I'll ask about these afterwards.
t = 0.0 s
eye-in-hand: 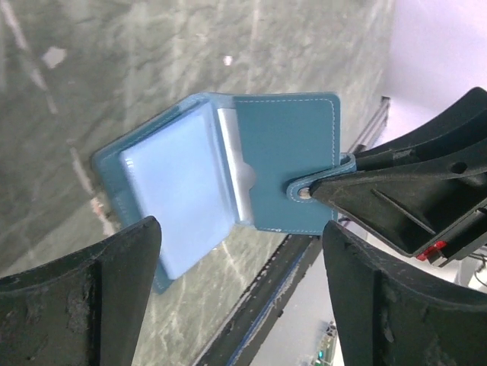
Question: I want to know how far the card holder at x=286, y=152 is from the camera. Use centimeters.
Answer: About 19.0cm from the camera.

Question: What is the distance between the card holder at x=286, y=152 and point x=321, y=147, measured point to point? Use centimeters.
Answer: I get 2.0cm.

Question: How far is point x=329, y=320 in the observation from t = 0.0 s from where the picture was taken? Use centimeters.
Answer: I'd say 82.9cm.

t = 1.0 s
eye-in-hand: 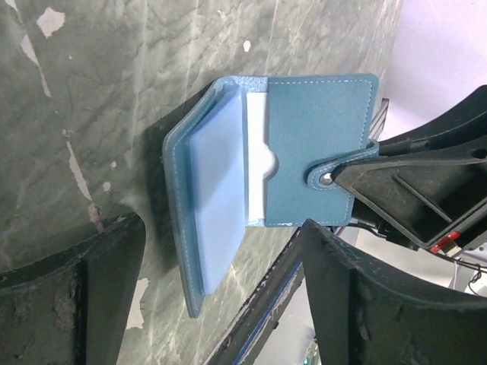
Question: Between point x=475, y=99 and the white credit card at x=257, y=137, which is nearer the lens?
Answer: The white credit card at x=257, y=137 is closest.

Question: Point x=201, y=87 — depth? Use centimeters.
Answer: Roughly 16.2cm.

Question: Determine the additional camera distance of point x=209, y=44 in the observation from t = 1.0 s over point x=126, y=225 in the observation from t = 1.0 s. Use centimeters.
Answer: Point x=209, y=44 in the observation from t = 1.0 s is 3.1cm farther back.

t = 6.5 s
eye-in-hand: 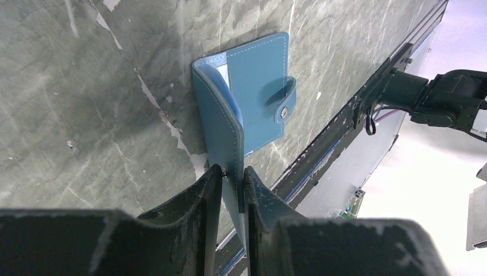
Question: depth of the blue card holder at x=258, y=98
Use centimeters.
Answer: Roughly 21.2cm.

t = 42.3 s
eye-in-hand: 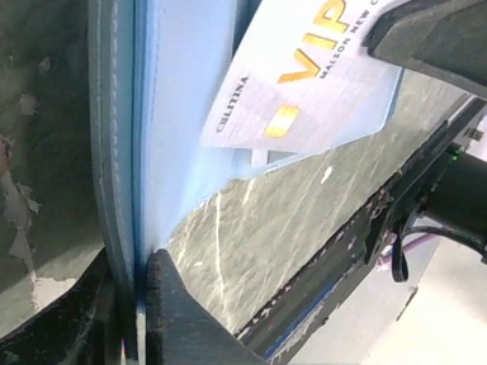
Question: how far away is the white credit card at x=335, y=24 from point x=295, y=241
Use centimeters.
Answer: Roughly 16.9cm.

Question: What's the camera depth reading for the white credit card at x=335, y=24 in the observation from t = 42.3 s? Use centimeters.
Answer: That's 15.4cm.

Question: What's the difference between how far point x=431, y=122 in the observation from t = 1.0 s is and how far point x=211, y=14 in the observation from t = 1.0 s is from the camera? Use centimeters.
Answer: by 6.6cm

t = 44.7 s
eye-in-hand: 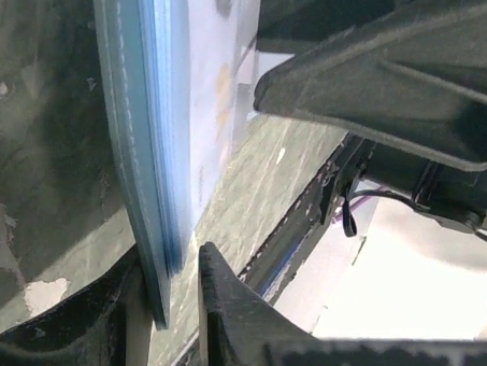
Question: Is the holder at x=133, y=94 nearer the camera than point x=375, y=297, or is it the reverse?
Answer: The holder at x=133, y=94, by the look of it.

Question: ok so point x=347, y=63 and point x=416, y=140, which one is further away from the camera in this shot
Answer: Point x=416, y=140, it's more distant.

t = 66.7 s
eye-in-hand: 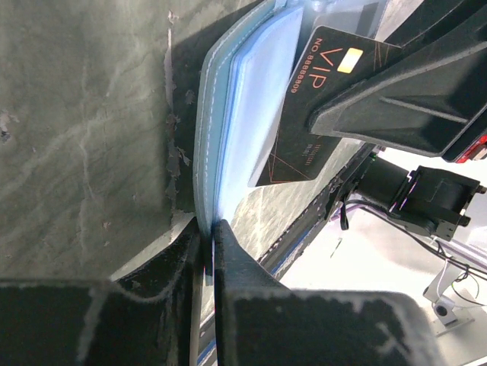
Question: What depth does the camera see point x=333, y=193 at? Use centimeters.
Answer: Its depth is about 43.7cm.

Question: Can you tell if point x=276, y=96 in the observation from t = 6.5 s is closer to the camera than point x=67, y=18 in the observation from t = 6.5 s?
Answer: No.

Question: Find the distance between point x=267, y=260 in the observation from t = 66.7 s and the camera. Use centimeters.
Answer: Approximately 33.4cm.

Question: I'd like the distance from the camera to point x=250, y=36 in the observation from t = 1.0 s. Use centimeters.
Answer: Around 18.6cm.

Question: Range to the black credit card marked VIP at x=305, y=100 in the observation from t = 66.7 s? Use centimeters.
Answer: About 16.0cm.

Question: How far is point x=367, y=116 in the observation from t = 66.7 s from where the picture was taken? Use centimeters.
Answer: 16.8cm, roughly.

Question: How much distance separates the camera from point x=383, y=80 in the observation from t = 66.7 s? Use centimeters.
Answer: Roughly 15.3cm from the viewpoint.

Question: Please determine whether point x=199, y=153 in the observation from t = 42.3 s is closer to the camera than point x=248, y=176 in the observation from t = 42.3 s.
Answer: Yes.

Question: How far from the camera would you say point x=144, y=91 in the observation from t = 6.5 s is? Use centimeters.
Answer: Looks like 14.2cm.

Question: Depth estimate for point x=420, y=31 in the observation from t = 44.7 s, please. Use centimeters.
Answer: About 12.7cm.

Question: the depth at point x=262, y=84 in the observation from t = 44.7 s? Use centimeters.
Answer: Estimated at 13.5cm.

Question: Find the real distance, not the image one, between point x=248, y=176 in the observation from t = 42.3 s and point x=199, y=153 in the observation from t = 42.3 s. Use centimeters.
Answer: I get 4.7cm.

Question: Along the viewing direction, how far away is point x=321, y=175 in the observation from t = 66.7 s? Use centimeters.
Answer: 34.6cm from the camera.

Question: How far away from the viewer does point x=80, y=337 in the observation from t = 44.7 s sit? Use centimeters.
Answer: About 7.1cm from the camera.

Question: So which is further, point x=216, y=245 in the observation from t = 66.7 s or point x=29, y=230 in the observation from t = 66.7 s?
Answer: Probably point x=216, y=245 in the observation from t = 66.7 s.

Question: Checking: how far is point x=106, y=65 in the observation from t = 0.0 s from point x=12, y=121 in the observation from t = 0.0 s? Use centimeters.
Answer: It's about 4.5cm.

